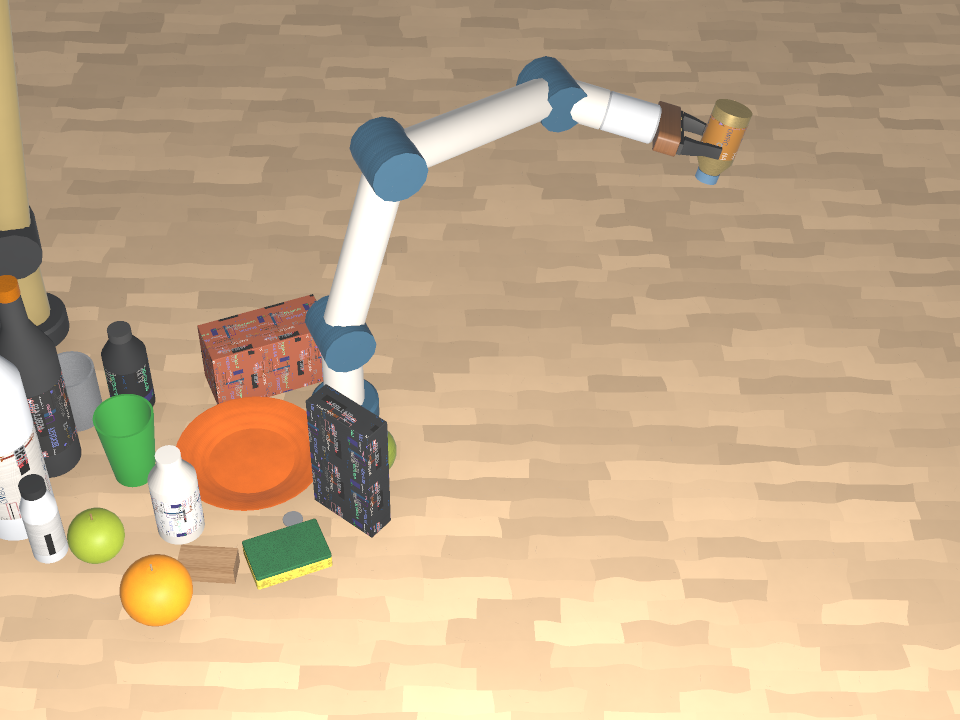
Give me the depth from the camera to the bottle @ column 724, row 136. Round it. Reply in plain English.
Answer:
Approximately 2.0m.
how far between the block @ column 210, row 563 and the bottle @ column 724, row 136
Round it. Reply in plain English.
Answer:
0.8m or so.
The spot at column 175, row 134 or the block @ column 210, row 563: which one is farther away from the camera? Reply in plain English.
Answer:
The spot at column 175, row 134 is the farther one.
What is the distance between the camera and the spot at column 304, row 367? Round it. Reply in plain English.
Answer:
I'd estimate 2.1m.
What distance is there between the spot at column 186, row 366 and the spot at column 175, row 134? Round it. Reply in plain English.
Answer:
0.5m or so.
